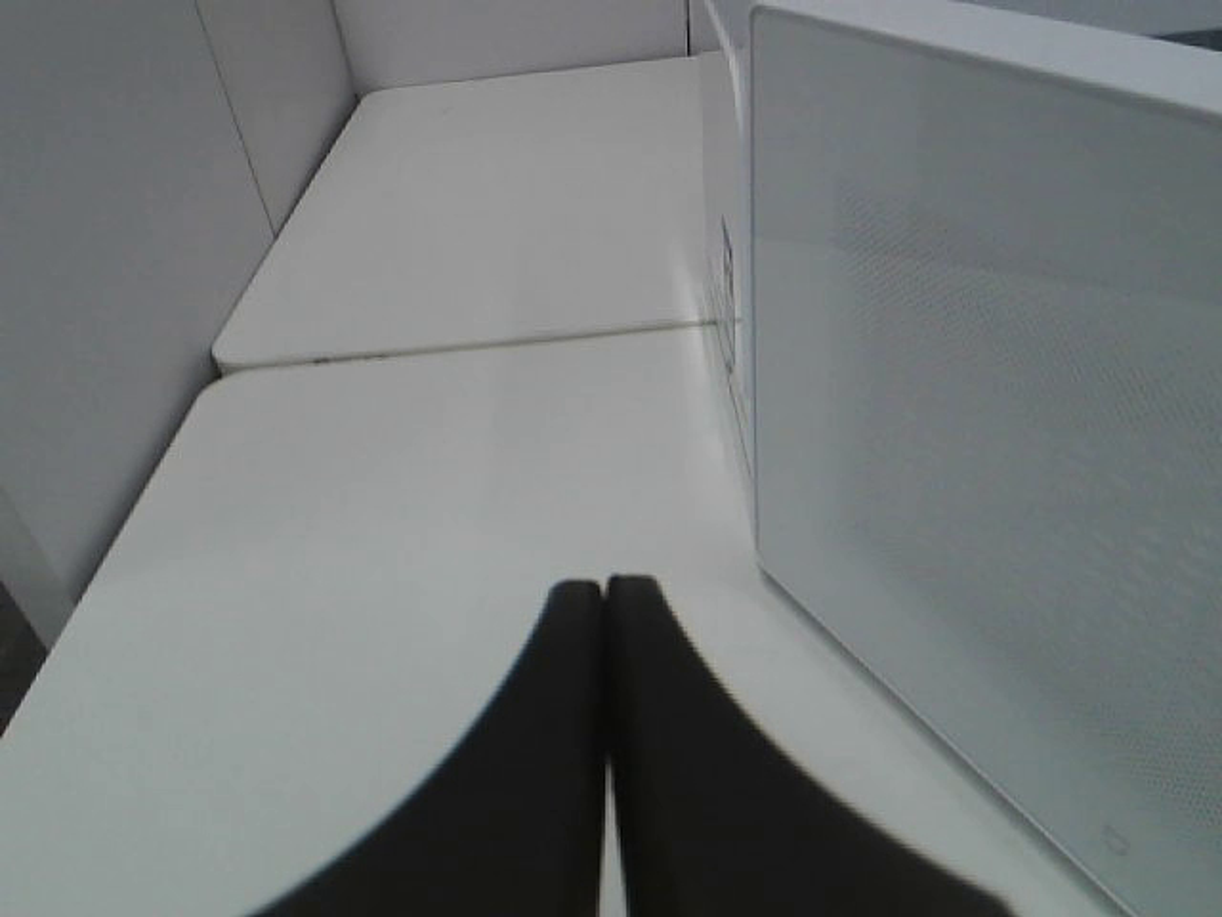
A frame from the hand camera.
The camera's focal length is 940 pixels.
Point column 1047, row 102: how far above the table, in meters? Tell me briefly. It's 0.249 m up.
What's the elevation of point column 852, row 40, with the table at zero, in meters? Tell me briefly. Its height is 0.251 m.
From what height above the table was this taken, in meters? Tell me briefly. It's 0.330 m up.
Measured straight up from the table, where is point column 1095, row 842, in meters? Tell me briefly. Its height is 0.024 m.
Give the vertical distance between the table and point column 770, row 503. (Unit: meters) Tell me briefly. It's 0.051 m up.
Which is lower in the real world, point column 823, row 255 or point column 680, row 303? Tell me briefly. It's point column 680, row 303.
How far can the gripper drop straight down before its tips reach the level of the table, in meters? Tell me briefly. The drop is 0.234 m.
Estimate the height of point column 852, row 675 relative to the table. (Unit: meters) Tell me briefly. It's 0.000 m up.
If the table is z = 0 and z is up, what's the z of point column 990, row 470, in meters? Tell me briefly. Its height is 0.139 m.
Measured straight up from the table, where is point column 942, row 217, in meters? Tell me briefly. It's 0.210 m up.
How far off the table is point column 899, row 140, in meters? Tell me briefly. It's 0.227 m up.
